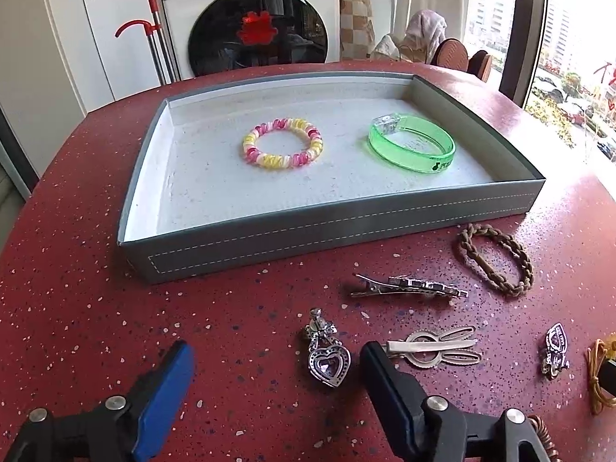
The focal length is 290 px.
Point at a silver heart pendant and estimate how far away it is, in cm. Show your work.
Position in the image: (328, 364)
Edges: (318, 379), (339, 344)
Apparent span = sqrt((339 - 318)^2 + (379 - 344)^2) = 41 px
Real span: about 1.8 cm
Distance from the camera = focal length * real span / apparent span = 290 * 1.8 / 41 = 12.7 cm
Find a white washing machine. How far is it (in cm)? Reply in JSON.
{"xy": [276, 26], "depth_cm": 72.4}
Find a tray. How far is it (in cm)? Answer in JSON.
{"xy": [198, 210], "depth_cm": 18.4}
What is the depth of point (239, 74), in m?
0.367
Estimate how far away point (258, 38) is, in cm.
75.3
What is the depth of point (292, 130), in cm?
23.0
